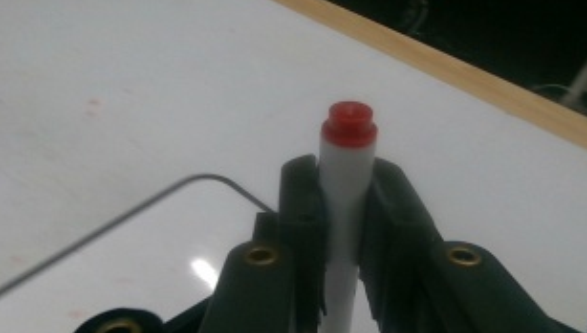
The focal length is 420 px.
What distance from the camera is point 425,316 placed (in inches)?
2.90

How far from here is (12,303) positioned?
164 mm

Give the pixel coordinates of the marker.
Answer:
[348, 228]

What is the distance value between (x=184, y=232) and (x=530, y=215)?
0.199m

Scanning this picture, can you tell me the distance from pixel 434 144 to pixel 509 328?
244 millimetres

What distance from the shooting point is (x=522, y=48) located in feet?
4.891

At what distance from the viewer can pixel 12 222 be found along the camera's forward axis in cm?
19.6

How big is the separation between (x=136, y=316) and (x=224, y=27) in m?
0.349

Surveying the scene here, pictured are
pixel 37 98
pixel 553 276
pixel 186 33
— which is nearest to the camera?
pixel 553 276

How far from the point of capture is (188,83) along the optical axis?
30.3cm

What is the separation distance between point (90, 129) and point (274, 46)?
17.2cm

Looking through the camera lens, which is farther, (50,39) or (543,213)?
(50,39)

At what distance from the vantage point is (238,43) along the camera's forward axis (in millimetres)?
358

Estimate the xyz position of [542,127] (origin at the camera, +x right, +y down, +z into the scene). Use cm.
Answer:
(21.2, -3.3, 34.9)

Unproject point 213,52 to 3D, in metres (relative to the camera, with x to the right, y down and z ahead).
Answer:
(-0.065, -0.092, 0.341)

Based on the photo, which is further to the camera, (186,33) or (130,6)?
(130,6)

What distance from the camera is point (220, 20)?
0.386 m

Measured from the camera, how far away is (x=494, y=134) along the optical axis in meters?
0.302
